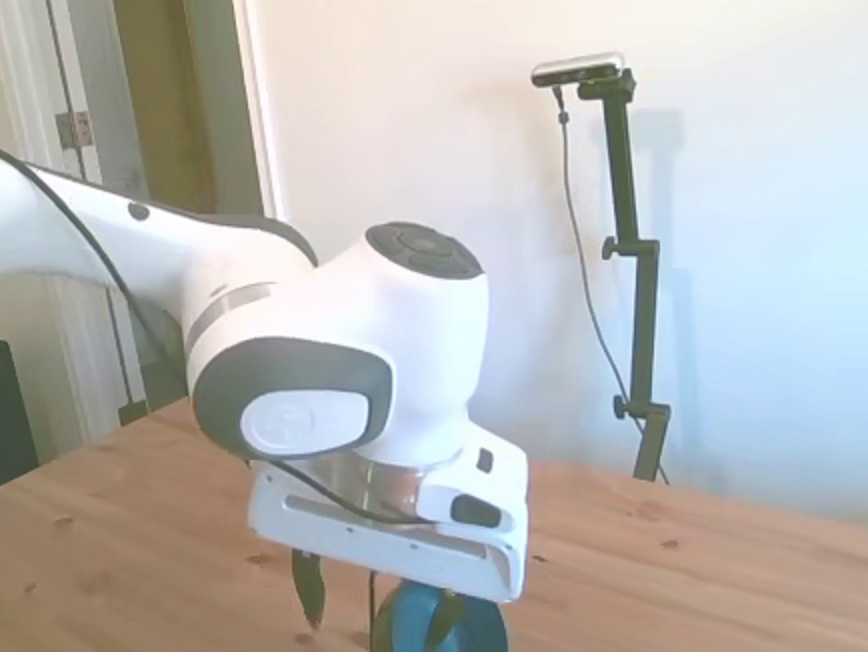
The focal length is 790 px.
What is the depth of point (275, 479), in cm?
54.2
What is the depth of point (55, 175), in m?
0.47
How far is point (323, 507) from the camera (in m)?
0.55
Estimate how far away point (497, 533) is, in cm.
49.7
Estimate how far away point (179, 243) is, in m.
0.50
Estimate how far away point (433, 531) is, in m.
0.53
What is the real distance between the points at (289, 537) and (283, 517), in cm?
1.8
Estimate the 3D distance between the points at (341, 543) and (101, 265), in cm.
25.2
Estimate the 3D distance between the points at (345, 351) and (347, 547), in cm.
19.7
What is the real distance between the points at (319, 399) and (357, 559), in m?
0.19
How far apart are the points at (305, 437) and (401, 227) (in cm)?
13.2
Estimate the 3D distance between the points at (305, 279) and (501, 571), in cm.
24.4
